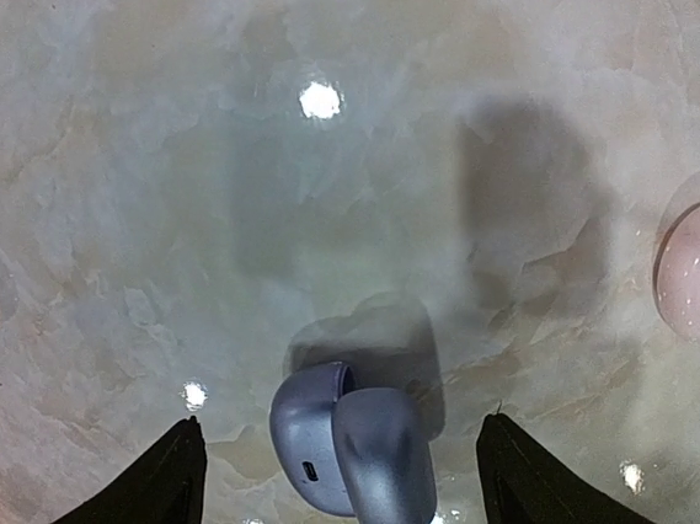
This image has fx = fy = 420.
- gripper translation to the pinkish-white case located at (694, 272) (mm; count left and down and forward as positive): [-117, -30, 24]
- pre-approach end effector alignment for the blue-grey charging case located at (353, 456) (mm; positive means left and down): [-4, 16]
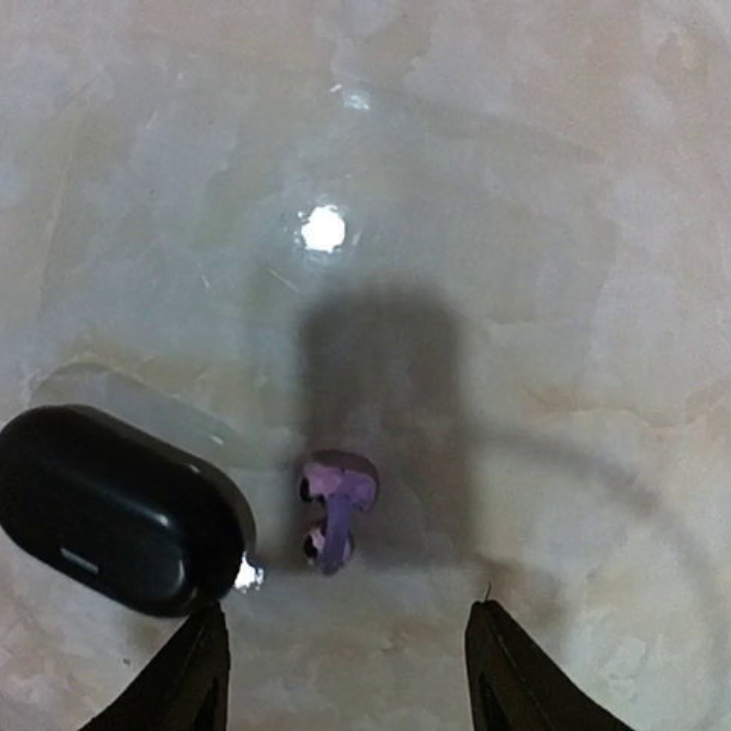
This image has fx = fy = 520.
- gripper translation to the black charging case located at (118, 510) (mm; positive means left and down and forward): [48, -18, 15]
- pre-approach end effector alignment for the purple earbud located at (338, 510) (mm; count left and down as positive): [1, -13]
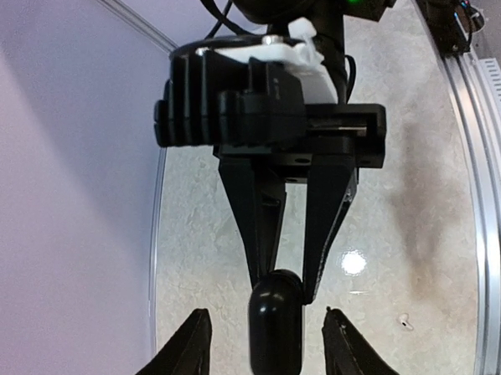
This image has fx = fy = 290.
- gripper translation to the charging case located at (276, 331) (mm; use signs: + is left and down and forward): [-4, 31, 17]
